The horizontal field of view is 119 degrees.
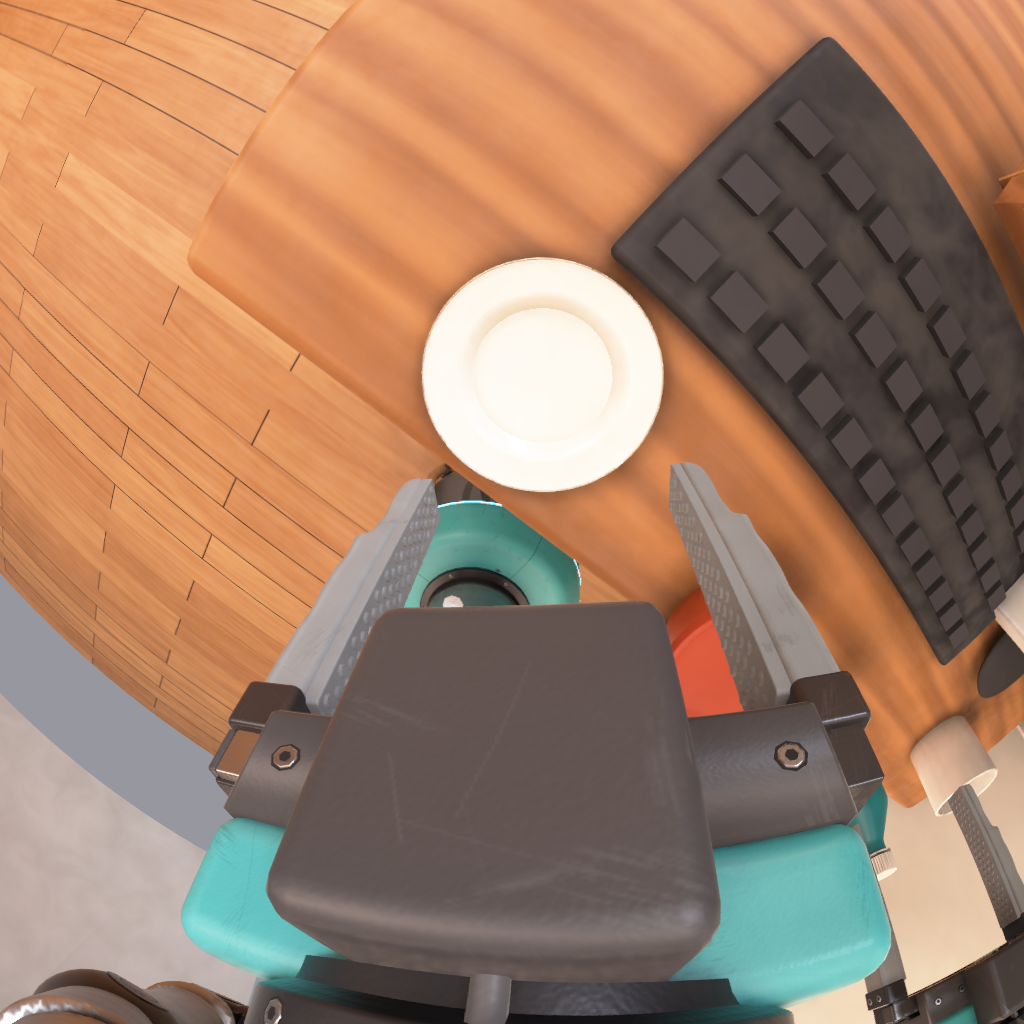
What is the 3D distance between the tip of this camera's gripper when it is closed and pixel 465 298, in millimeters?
147

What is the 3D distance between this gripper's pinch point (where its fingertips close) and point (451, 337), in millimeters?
143

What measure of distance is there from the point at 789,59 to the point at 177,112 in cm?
135.5

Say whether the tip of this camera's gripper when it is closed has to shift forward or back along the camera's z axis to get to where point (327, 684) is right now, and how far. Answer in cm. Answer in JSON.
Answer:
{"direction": "back", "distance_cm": 8.2}

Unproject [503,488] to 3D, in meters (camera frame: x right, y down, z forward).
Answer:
(-0.006, -0.015, 0.323)

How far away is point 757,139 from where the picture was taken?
0.192 meters

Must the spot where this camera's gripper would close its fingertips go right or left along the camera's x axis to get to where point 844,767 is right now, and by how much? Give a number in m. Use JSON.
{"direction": "right", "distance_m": 0.036}

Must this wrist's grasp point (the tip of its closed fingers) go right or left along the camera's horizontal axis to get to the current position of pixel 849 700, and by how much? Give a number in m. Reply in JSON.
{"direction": "right", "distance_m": 0.042}

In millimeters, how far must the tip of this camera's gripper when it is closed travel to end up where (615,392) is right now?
137

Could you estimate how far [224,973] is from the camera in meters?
2.141

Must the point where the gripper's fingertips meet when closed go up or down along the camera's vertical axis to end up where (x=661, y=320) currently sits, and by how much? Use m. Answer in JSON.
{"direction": "up", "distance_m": 0.105}

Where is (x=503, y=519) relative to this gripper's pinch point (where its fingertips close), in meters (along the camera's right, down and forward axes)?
(-0.027, 0.019, 0.619)

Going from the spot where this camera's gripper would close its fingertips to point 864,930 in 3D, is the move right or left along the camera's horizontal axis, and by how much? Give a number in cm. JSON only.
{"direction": "right", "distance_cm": 2.1}

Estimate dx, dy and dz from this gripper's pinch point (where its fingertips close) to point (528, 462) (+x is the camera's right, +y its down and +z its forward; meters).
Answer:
(-0.004, -0.023, 0.131)

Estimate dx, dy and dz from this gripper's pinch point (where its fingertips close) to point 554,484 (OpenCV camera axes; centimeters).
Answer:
(1.3, -1.0, 13.5)

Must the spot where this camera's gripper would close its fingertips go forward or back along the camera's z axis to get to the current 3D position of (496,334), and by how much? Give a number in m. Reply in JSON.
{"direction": "forward", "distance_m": 0.104}

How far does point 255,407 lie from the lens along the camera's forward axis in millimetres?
1104

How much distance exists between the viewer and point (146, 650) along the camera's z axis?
161.4 centimetres

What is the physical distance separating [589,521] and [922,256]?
293 mm

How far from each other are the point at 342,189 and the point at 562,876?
1.048 feet
